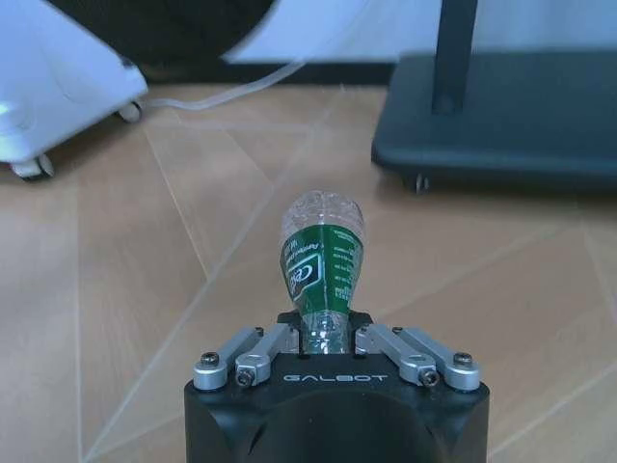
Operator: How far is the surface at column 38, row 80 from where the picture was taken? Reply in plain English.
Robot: Somewhere near 58.4 centimeters.
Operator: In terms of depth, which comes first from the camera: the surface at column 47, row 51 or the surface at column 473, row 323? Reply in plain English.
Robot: The surface at column 473, row 323, it seems.
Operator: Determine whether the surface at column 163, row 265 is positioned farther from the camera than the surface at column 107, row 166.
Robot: No.
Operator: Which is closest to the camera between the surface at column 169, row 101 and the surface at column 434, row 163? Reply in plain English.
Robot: The surface at column 434, row 163 is in front.
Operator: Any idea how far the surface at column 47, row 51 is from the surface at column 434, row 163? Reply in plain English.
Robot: Roughly 61.6 centimeters in a straight line.
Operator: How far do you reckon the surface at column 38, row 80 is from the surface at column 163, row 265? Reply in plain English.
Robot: About 39.4 centimeters, straight-line.
